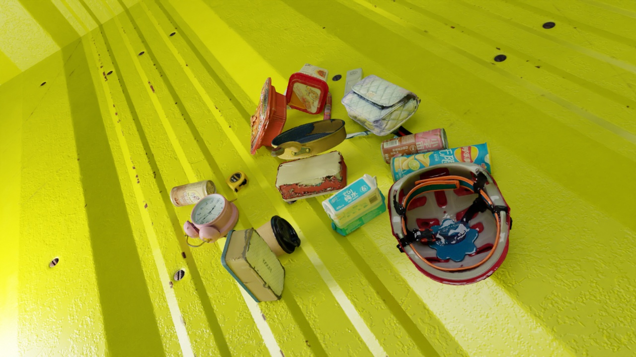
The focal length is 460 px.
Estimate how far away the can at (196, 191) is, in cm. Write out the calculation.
Endpoints: (170, 198), (215, 188)
True span ≈ 12.9 cm
Apparent span = sqrt((215 - 170)^2 + (198 - 188)^2) = 46 px
Distance = focal length * true span / apparent span = 460 * 12.9 / 46 = 129.0 cm
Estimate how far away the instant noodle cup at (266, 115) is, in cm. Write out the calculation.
Endpoints: (275, 88), (250, 153)
True span ≈ 19.6 cm
Apparent span = sqrt((275 - 250)^2 + (153 - 88)^2) = 70 px
Distance = focal length * true span / apparent span = 460 * 19.6 / 70 = 128.8 cm
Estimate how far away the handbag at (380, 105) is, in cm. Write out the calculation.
Endpoints: (352, 86), (405, 122)
True span ≈ 16.5 cm
Apparent span = sqrt((405 - 352)^2 + (122 - 86)^2) = 64 px
Distance = focal length * true span / apparent span = 460 * 16.5 / 64 = 118.6 cm
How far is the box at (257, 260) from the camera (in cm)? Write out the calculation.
Endpoints: (227, 235), (280, 297)
True span ≈ 16.9 cm
Apparent span = sqrt((280 - 227)^2 + (297 - 235)^2) = 82 px
Distance = focal length * true span / apparent span = 460 * 16.9 / 82 = 94.8 cm
